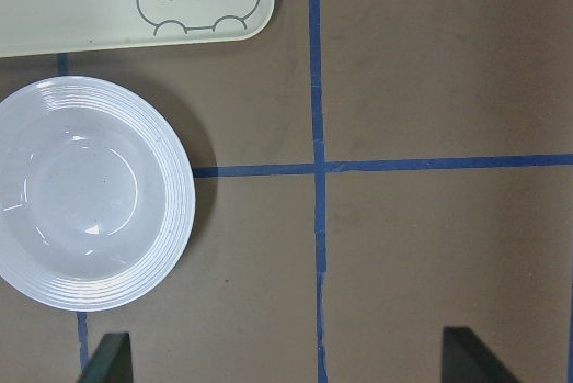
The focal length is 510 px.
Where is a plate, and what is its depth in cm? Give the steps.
Pixel: (79, 187)
Edges: (79, 77), (79, 310)
Apparent span = 310 − 77 = 233 px
Real span ≈ 22.2 cm
Depth = focal length × real span ÷ apparent span = 510 × 22.2 ÷ 233 = 48.6 cm
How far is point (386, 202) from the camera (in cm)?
48.5
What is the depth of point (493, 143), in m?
0.470
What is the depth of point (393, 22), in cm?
46.6
